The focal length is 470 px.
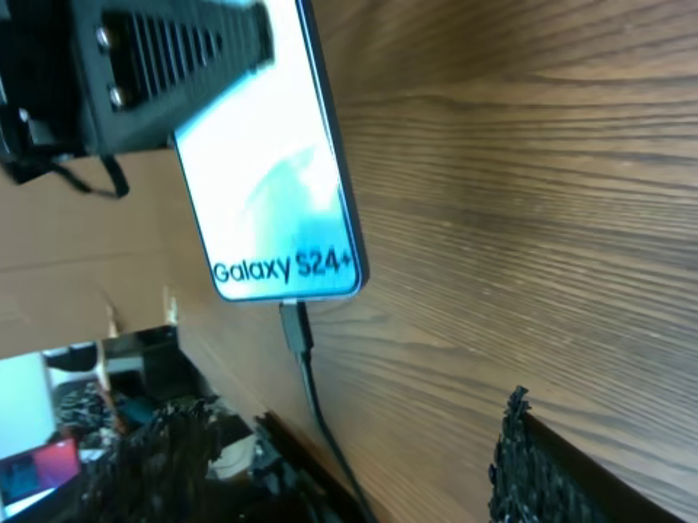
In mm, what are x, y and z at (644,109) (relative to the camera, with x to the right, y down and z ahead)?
(125, -64, 195)

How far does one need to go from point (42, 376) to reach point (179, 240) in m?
3.472

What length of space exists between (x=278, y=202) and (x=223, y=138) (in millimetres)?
33

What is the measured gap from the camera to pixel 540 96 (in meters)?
0.232

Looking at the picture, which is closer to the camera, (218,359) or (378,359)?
(378,359)

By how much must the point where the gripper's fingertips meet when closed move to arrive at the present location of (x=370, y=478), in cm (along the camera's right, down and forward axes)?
(1.8, 16.1, 32.9)

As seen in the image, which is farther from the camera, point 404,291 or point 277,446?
point 277,446

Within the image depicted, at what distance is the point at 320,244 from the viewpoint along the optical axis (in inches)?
6.61

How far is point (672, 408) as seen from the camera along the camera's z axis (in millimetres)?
206

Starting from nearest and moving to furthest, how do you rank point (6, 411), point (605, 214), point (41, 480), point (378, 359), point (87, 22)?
point (87, 22) < point (605, 214) < point (378, 359) < point (41, 480) < point (6, 411)

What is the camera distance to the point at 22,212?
0.763m

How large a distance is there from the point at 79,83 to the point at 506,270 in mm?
223

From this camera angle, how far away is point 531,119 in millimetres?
239

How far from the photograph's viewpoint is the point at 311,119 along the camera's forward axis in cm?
15.5

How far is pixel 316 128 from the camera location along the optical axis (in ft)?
0.510

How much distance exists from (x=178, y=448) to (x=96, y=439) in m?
3.566

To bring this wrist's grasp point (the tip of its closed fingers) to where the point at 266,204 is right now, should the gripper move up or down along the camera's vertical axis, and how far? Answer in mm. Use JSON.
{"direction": "up", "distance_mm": 56}

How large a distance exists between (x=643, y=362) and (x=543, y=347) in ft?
0.170

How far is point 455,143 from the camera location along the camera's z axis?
28.1cm

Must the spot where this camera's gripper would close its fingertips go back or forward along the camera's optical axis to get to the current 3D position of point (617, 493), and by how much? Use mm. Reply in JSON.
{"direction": "back", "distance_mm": 34}

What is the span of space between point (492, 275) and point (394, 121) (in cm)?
12.6

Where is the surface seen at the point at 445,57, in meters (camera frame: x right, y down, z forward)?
(0.057, -0.121, 0.277)

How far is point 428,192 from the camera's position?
30.7cm

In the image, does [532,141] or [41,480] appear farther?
[41,480]

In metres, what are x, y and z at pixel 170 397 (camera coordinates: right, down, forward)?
(-1.293, 0.988, 3.441)

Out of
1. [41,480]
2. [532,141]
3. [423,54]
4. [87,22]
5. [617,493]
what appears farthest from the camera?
[41,480]

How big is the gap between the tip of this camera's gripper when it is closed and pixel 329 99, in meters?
0.107
